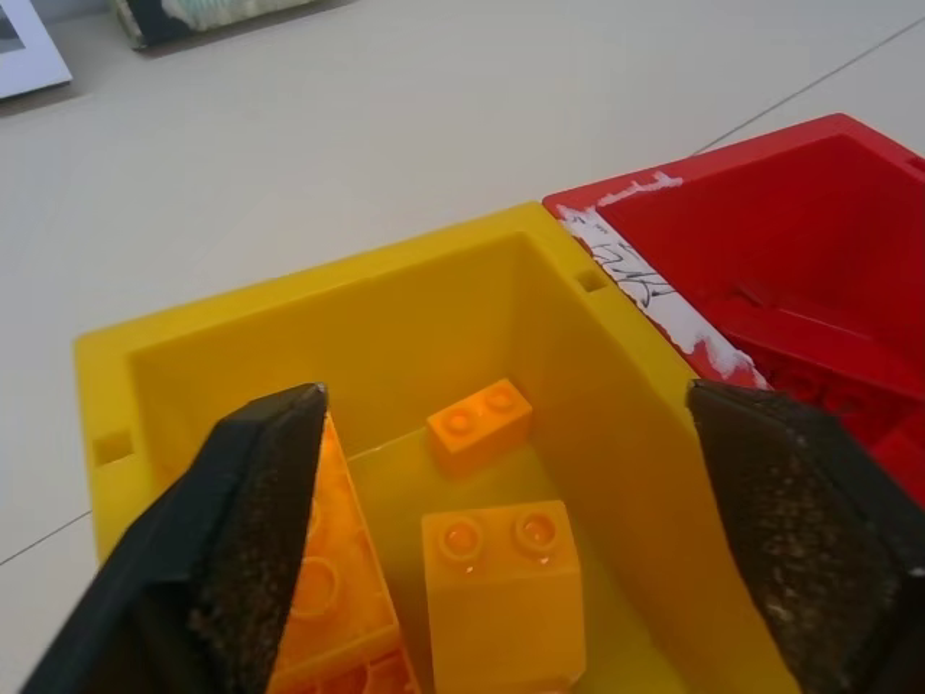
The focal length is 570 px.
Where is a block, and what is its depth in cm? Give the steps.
Position in the image: (502, 592)
Endpoints: (428, 607), (581, 593)
Span in the image = √((581 - 428)² + (607 - 593)²) = 154 px
Actual span ≈ 3.4 cm
Depth = focal length · actual span / span in the image = 570 · 3.4 / 154 = 12.6 cm
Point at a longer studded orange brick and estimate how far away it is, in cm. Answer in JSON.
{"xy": [328, 600], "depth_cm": 12.2}
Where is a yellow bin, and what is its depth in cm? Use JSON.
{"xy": [362, 311], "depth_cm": 14.5}
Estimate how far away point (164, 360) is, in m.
0.13
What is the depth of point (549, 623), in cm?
12.6
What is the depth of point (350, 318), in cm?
14.5
